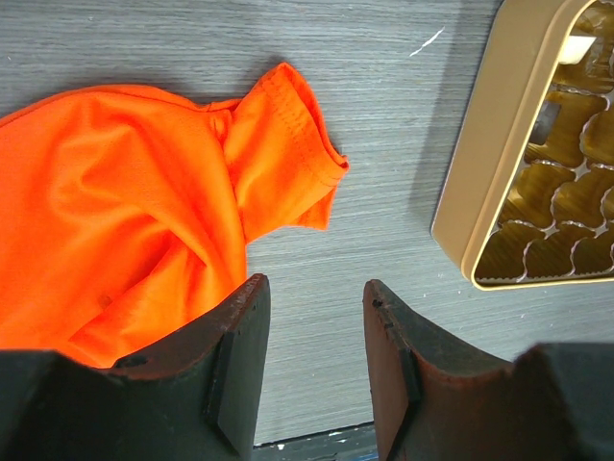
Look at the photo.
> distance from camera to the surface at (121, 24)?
Roughly 20.0 centimeters.
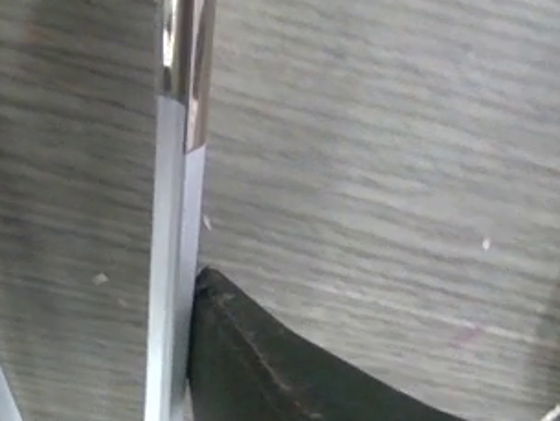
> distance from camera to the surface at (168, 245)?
Roughly 15.0 centimeters.
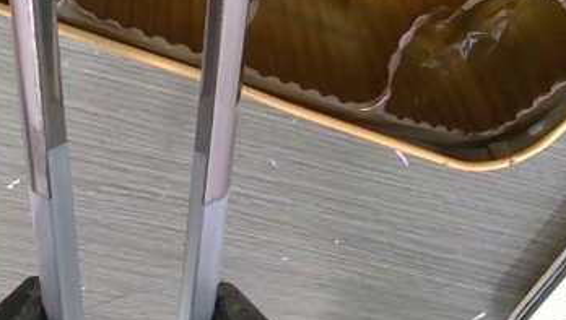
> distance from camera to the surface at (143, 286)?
Roughly 31.8 centimeters.
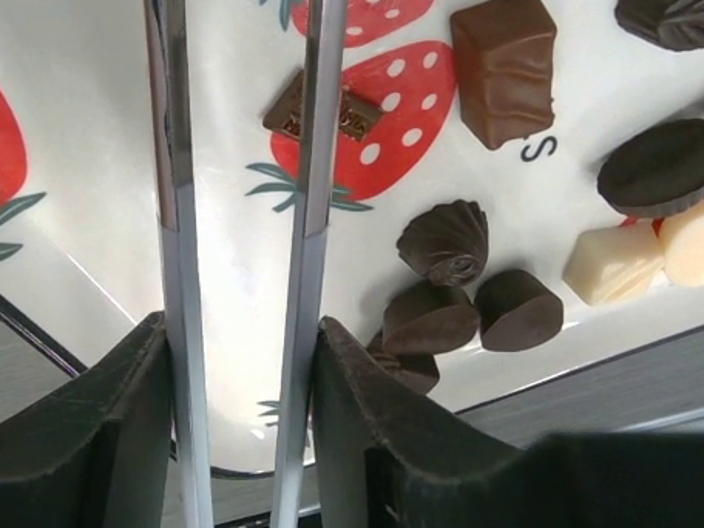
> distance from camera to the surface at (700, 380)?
Roughly 39.0 centimeters.
